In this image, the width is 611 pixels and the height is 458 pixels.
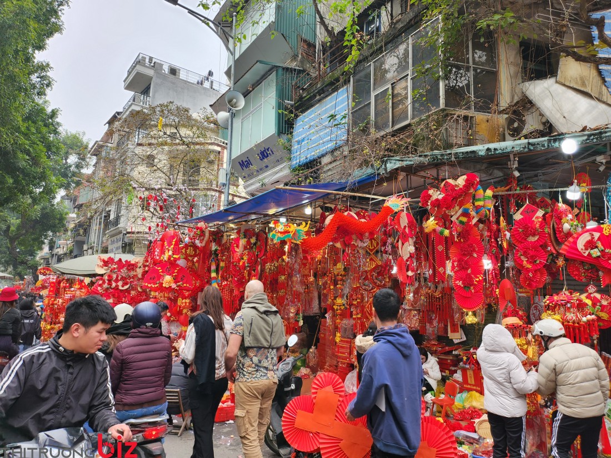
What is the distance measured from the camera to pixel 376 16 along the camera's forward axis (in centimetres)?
866

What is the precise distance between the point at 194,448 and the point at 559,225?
13.9 feet

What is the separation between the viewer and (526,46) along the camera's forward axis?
21.9ft

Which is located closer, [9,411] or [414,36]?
[9,411]

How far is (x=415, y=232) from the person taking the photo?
173 inches

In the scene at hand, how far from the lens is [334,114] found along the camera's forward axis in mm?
8961

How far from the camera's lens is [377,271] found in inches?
205

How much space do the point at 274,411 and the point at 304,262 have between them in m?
2.47

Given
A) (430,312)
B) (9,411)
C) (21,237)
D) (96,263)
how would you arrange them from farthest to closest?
(21,237) → (96,263) → (430,312) → (9,411)

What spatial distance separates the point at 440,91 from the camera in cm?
641

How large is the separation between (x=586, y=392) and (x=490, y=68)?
5400 mm

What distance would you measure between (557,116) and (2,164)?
14725 mm

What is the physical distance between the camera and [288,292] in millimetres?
6785

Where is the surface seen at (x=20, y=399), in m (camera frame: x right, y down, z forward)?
(-1.40, 0.84, 1.89)

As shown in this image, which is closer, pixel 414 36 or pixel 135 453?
pixel 135 453

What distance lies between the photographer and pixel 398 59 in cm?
758

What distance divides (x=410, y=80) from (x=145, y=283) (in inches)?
250

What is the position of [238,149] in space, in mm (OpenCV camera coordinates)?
(-2255, -2654, 12891)

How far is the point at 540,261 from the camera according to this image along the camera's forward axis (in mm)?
3889

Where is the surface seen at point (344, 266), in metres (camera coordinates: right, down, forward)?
(0.54, 0.52, 5.31)

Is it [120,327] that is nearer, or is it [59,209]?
[120,327]

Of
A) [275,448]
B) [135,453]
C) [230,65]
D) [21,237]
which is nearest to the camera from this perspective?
[135,453]

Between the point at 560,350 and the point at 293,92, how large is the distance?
9.33 meters
